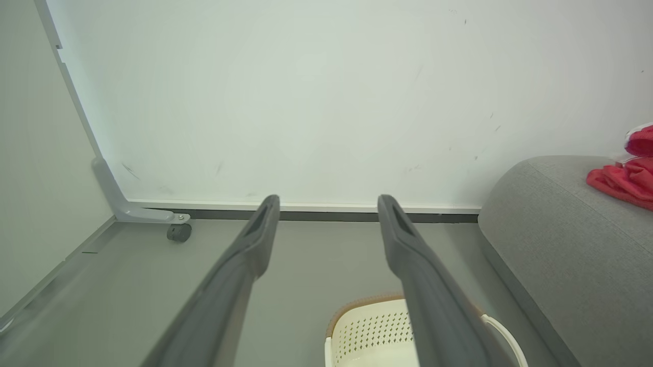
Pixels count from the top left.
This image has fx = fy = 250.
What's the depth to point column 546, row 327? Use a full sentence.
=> The camera is separated from point column 546, row 327 by 497 mm.
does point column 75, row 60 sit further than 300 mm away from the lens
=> yes
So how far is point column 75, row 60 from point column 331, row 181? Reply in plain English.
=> Straight-line distance, point column 75, row 60 to point column 331, row 181: 697 mm.
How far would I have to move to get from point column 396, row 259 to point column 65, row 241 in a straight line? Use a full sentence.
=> The estimated distance from point column 65, row 241 to point column 396, row 259 is 773 mm.
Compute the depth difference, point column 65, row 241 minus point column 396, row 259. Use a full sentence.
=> The depth offset of point column 65, row 241 relative to point column 396, row 259 is 438 mm.
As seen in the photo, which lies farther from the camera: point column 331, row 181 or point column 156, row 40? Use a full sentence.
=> Comparing point column 331, row 181 with point column 156, row 40, the object at greater depth is point column 331, row 181.
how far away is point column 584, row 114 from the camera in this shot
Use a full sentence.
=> Measured from the camera, point column 584, row 114 is 679 mm away.
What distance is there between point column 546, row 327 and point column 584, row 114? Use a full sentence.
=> A straight line from point column 546, row 327 to point column 584, row 114 would be 614 mm long.
